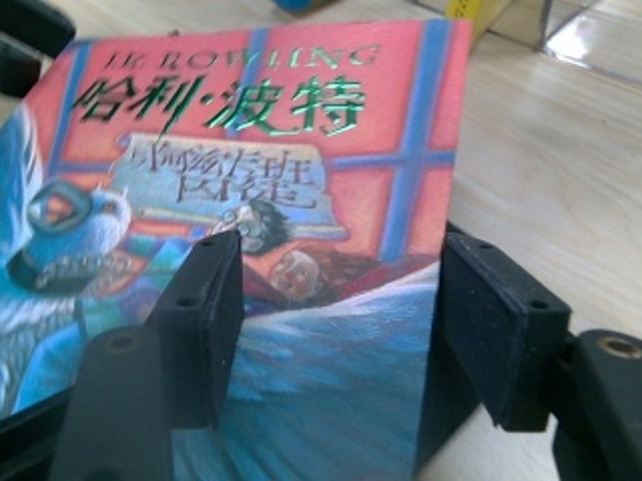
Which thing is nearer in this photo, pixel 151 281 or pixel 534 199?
pixel 151 281

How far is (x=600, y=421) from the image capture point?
0.183 feet

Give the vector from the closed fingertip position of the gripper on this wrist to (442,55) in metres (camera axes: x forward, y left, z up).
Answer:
(0.017, -0.032, 0.061)

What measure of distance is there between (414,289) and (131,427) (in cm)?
5.8

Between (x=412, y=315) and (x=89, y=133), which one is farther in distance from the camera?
(x=89, y=133)

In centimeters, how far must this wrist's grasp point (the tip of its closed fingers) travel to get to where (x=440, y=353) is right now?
4.7

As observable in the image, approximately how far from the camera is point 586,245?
0.165 m

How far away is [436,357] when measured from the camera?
13.5 cm

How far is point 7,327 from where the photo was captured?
97 mm

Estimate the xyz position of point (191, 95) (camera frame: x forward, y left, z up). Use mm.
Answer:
(150, 45, 51)

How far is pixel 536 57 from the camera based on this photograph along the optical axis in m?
0.219

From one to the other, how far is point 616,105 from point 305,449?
0.204 metres

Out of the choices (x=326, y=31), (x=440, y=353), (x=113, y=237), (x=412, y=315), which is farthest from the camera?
(x=326, y=31)

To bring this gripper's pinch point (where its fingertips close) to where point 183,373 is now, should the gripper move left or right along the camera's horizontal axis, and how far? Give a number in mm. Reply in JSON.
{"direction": "left", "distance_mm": 25}

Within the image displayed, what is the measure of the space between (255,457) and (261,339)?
2.2 cm

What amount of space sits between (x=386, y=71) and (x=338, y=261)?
6.7 cm

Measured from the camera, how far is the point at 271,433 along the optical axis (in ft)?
0.255

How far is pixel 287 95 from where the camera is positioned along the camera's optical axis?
0.135m

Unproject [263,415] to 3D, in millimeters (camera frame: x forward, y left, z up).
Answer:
(79, 11, -32)

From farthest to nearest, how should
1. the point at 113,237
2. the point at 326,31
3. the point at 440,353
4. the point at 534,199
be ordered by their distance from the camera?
the point at 534,199 → the point at 326,31 → the point at 440,353 → the point at 113,237

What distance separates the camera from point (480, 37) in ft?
0.762

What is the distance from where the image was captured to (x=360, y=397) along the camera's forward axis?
80 mm

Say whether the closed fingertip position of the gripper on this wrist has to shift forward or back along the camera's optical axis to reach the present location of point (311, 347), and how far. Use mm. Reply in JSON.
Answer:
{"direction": "back", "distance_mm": 27}

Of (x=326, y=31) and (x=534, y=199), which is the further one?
(x=534, y=199)

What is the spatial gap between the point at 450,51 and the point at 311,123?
48mm

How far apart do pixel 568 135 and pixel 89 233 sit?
191 millimetres

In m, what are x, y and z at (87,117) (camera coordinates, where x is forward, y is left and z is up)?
(0.156, 0.086, 0.045)
